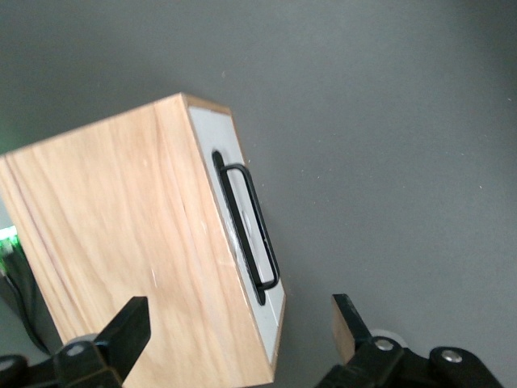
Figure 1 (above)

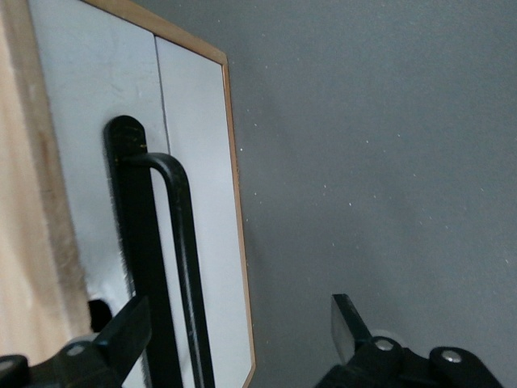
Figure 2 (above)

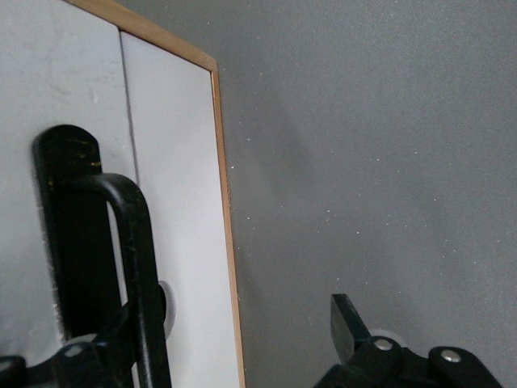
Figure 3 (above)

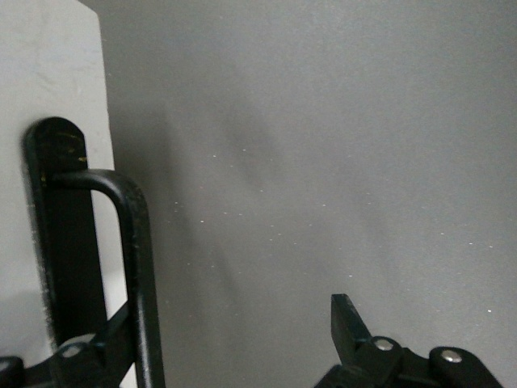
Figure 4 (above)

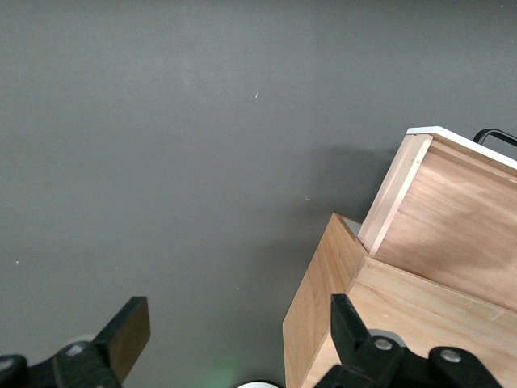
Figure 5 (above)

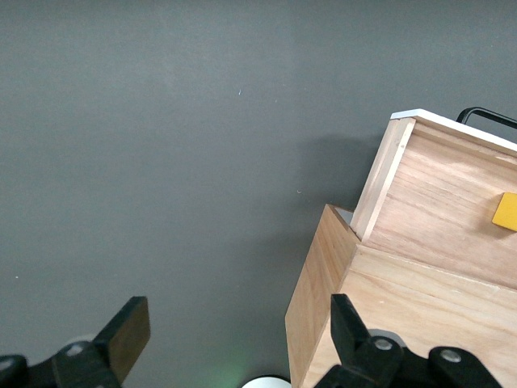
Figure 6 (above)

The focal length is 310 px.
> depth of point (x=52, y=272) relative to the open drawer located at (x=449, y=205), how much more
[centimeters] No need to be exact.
17 centimetres
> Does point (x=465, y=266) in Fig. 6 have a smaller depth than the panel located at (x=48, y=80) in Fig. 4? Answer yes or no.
no
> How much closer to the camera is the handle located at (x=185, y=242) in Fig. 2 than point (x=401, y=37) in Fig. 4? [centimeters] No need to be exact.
7 centimetres
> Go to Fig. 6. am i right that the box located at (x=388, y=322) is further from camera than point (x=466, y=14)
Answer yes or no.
no
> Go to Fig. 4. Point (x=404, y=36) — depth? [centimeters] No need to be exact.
24 centimetres
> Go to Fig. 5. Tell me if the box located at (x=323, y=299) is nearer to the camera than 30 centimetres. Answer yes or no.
no
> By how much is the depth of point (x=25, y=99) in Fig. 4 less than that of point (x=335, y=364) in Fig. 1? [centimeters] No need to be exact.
46 centimetres
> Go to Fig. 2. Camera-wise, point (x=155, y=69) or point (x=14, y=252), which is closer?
point (x=14, y=252)
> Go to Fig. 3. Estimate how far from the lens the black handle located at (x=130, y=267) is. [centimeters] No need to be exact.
13 centimetres
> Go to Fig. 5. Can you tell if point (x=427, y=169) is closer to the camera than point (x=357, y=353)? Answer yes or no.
no
